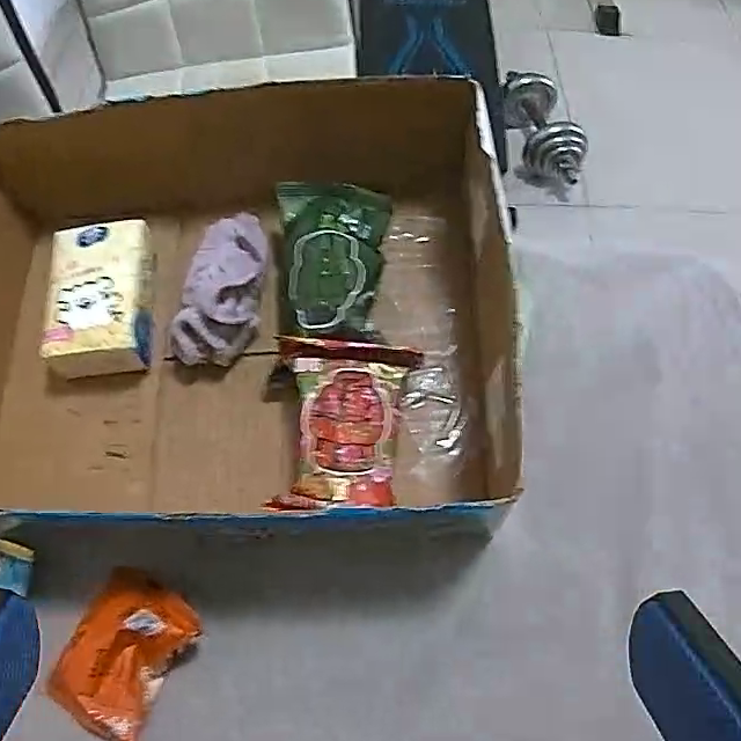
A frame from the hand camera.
### Suppose the image is mirrored so that its top and bottom trade places. Is the orange snack packet at [124, 657] then on the right or left side?
a: left
b: right
a

### Which side of the image is free of the yellow tissue pack at [97, 309], left or right?
a: left
b: right
b

### If the long blue-white sachet at [14, 570] must end up exactly halfway across the photo, which way does it travel, right or left?
a: right
b: left
a

